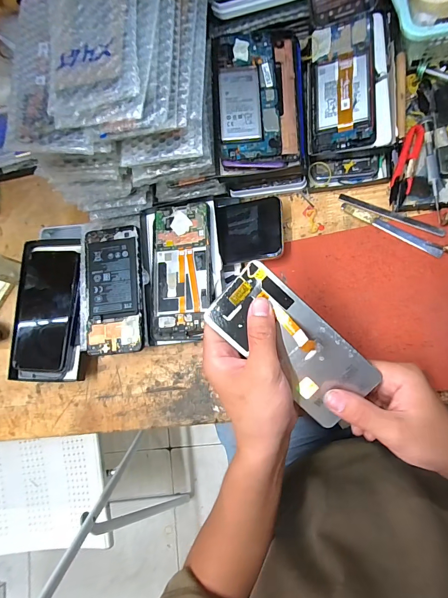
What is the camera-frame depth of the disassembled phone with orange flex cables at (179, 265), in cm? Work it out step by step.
Opposite edges: (181, 206), (181, 342)
Actual size parallel to the image plane ≈ 16.7 cm
Size in the image = 342 - 206 = 136 px
Focal length ≈ 320 px
Depth = focal length * actual size / size in the image = 320 * 16.7 / 136 = 39.3 cm
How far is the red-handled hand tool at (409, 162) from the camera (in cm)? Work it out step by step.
Opposite edges: (418, 124), (393, 210)
Actual size parallel to the image plane ≈ 10.5 cm
Size in the image = sqrt((418 - 393)^2 + (210 - 124)^2) = 90 px
Depth = focal length * actual size / size in the image = 320 * 10.5 / 90 = 37.3 cm
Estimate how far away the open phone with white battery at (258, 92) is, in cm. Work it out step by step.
Opposite edges: (254, 32), (262, 169)
Actual size parallel to the image plane ≈ 15.6 cm
Size in the image = sqrt((262 - 254)^2 + (169 - 32)^2) = 137 px
Depth = focal length * actual size / size in the image = 320 * 15.6 / 137 = 36.4 cm
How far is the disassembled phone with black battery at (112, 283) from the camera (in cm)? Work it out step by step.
Opposite edges: (107, 229), (117, 354)
Actual size parallel to the image plane ≈ 16.0 cm
Size in the image = sqrt((117 - 107)^2 + (354 - 229)^2) = 125 px
Depth = focal length * actual size / size in the image = 320 * 16.0 / 125 = 41.0 cm
